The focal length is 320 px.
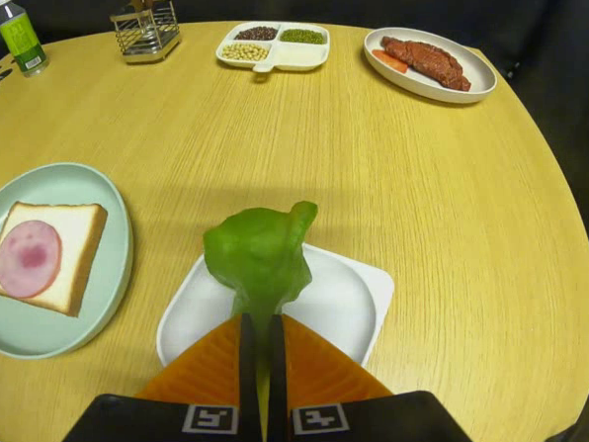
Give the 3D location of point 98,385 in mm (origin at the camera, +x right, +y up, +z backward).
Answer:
(-141, -146, -180)

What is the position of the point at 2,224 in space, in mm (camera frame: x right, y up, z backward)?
(-293, -14, -229)

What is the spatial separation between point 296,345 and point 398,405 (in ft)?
0.187

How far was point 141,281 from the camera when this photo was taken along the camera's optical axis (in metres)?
0.233

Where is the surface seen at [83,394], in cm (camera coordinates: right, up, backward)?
(-15.3, -15.7, -17.2)

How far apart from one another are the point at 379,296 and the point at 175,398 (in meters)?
0.175

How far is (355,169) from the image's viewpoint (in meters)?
0.304

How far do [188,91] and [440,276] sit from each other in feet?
1.241

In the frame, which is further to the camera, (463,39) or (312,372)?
(463,39)

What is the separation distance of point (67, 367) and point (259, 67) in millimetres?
434

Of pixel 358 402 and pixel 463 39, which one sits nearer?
pixel 358 402

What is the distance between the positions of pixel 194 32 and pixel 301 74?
272mm

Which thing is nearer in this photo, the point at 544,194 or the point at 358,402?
the point at 358,402

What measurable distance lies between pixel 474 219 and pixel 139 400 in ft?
0.971

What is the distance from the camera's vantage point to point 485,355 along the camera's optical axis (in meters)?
0.196

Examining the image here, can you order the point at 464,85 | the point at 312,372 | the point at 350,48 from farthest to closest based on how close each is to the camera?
the point at 350,48, the point at 464,85, the point at 312,372

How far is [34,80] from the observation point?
401mm

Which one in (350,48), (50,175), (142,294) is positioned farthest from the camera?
(350,48)

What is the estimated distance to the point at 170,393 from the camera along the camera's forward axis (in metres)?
0.082

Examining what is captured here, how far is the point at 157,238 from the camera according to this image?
0.839 feet

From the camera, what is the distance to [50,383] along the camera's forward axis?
0.561ft

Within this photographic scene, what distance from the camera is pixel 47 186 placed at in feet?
0.844

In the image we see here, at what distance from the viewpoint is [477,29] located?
52.2 cm
